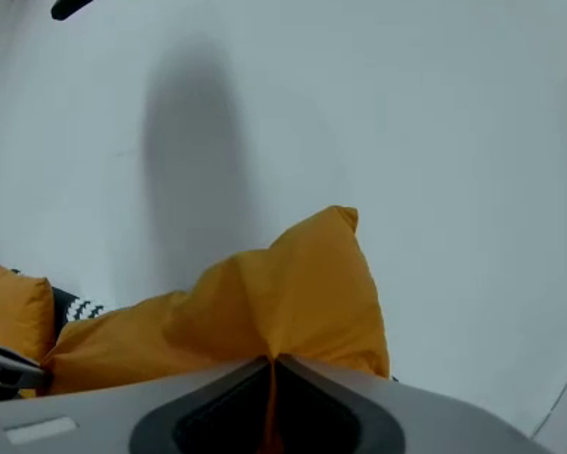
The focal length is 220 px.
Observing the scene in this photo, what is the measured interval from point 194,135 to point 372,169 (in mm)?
297

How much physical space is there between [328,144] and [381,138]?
0.077 m

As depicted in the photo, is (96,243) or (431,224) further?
(96,243)

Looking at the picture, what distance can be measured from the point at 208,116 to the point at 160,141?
0.364 ft

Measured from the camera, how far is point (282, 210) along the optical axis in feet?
1.116

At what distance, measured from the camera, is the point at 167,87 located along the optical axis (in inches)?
14.53

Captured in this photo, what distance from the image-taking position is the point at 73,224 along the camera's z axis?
0.470 metres

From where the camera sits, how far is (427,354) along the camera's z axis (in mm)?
303

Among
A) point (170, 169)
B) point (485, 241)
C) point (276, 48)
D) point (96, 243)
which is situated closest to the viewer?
point (485, 241)

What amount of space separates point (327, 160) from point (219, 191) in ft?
0.585

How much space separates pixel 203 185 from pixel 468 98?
17.65 inches

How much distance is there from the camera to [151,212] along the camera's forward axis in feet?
1.304

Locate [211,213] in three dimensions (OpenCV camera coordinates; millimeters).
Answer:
(-121, -23, 368)

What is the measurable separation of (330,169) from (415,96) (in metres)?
0.171

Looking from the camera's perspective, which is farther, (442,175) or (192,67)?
(192,67)

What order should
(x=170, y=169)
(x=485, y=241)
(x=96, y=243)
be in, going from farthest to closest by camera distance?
1. (x=96, y=243)
2. (x=170, y=169)
3. (x=485, y=241)

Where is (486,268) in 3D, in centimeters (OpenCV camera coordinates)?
(31.9, 5.8, 27.5)

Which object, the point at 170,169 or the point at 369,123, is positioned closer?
the point at 369,123

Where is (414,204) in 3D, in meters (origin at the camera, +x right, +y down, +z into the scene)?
(0.188, -0.034, 0.297)

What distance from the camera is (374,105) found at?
29.7 centimetres

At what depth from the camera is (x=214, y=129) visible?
1.160 ft

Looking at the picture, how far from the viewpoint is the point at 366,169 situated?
1.011ft

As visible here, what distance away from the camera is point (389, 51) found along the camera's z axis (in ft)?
0.923
